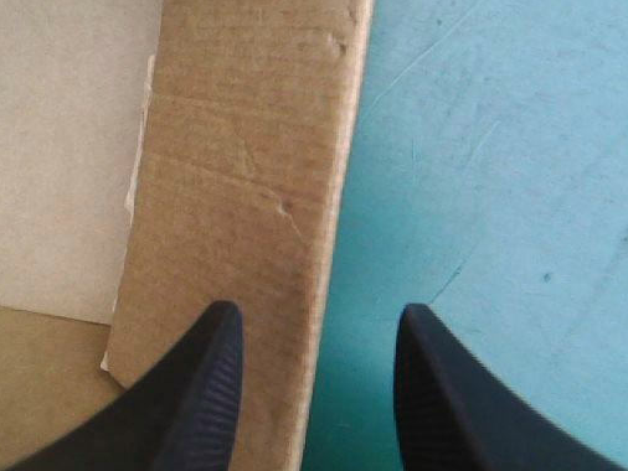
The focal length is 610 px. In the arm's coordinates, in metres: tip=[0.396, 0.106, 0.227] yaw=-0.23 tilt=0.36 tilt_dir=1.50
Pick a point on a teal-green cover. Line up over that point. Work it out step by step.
Teal-green cover: at (536, 140)
Going straight down, the gripper lands at: (322, 316)
Gap right in the image ≈ 0.084 m
Gap up in the image ≈ 0.052 m
Image right, in the arm's axes = (cos(yaw), sin(yaw)) = (cos(-0.23), sin(-0.23)) = (0.974, -0.228)
Image up, in the arm's axes = (-sin(yaw), cos(yaw)) = (0.228, 0.974)
Move = gap right × image right + gap up × image up = 0.084 × (0.974, -0.228) + 0.052 × (0.228, 0.974) = (0.094, 0.031) m
Goal = tip + move = (0.396, 0.106) + (0.094, 0.031) = (0.490, 0.137) m
Length of the move = √(0.094² + 0.031²) = 0.099 m
Lined up already (within 0.02 m)? 0.099 ≥ 0.02, so no
